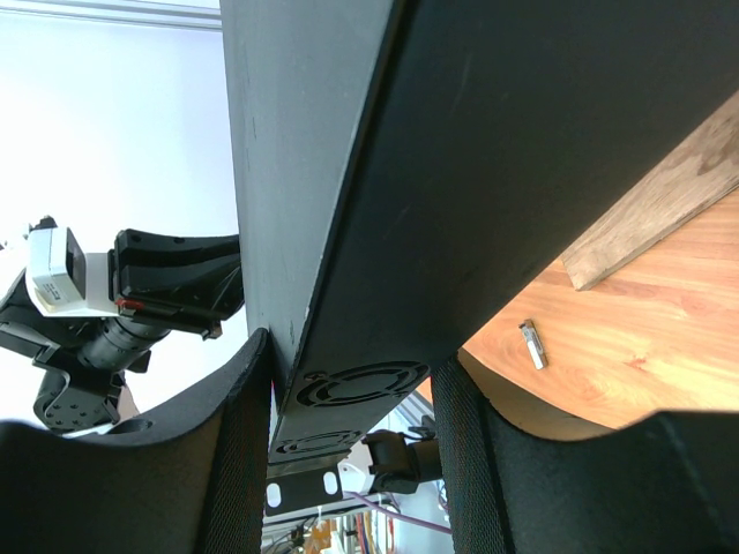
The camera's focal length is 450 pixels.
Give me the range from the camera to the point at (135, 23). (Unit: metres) 0.801
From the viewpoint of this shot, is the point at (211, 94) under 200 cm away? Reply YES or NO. YES
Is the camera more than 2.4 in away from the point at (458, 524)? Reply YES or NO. YES
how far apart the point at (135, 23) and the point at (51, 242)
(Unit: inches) 27.3
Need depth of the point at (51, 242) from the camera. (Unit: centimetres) 29.9
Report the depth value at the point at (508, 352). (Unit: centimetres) 56.3
